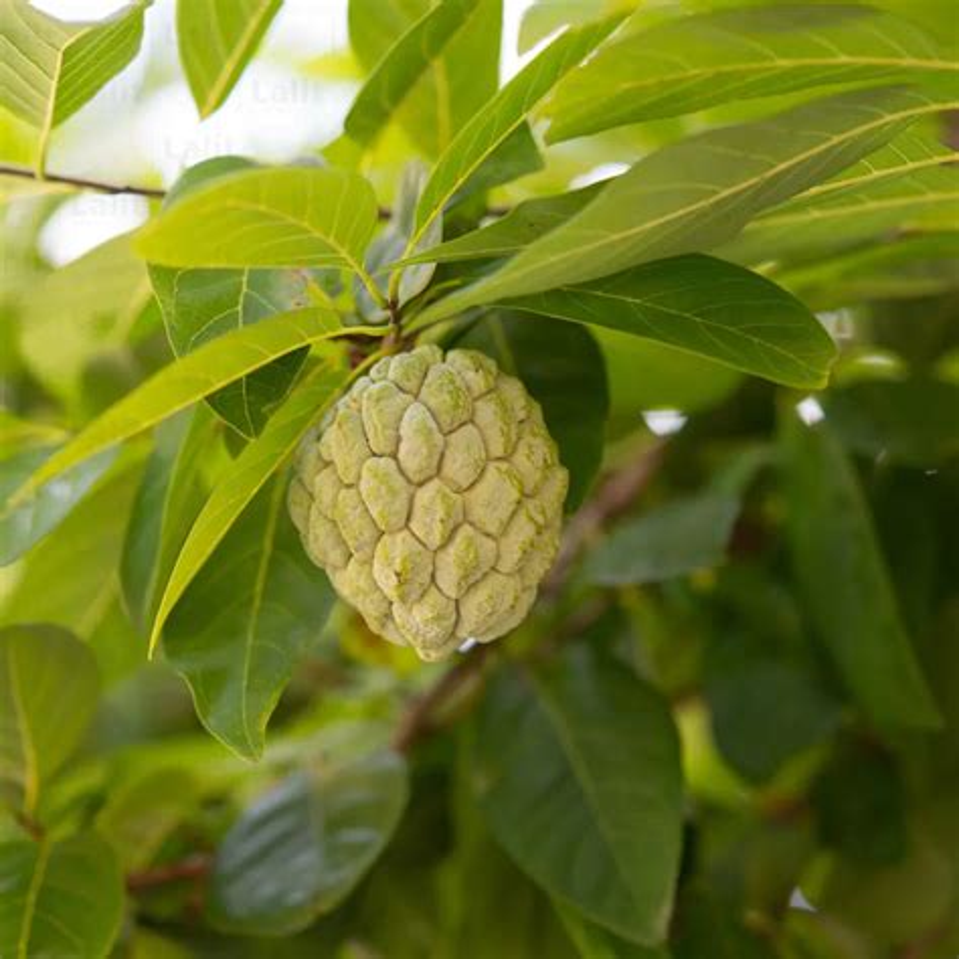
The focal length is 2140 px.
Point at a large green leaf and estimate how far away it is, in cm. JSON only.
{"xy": [193, 383], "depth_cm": 53.9}
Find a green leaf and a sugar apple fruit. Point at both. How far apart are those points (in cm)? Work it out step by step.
Green leaf: at (701, 193), depth ≈ 53.9 cm
Sugar apple fruit: at (431, 500), depth ≈ 57.3 cm
Offset across the image ≈ 10.4 cm
Depth offset = 57.3 - 53.9 = 3.4 cm
Straight-line distance = sqrt(offset across the image^2 + depth offset^2) = sqrt(10.4^2 + 3.4^2) = 10.9 cm
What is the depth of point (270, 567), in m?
0.643
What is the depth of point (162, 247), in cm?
51.0
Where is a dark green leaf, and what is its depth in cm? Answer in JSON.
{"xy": [705, 316], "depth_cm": 58.8}
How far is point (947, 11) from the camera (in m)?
0.628
